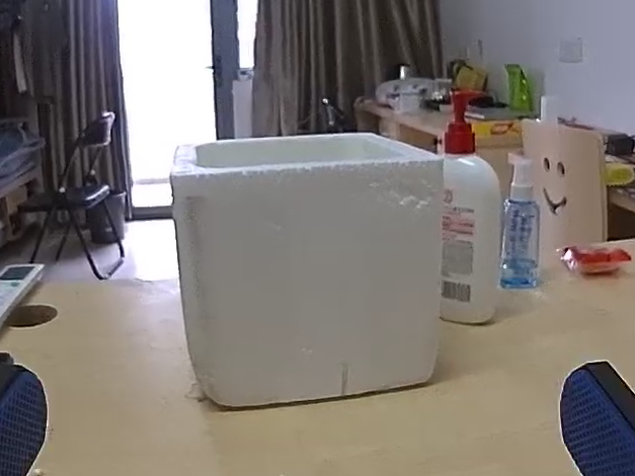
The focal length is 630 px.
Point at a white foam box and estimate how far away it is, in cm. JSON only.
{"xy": [310, 266], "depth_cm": 38.6}
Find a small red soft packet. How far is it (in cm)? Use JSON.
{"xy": [597, 258], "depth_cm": 60.7}
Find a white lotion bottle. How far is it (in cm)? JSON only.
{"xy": [467, 231], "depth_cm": 50.3}
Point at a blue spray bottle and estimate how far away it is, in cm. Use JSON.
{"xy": [521, 226], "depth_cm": 59.1}
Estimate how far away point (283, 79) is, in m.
3.722
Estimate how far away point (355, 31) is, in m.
3.721
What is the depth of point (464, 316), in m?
0.517
